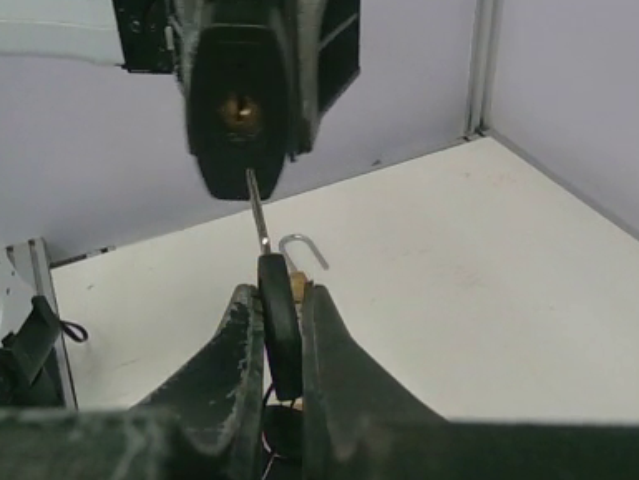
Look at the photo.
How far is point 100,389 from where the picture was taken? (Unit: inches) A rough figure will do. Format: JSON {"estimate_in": 27}
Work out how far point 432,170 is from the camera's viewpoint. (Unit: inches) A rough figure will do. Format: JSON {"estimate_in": 39}
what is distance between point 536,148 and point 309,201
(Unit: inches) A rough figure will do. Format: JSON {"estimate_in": 14}
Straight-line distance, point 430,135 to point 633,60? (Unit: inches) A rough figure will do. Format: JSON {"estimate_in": 15}
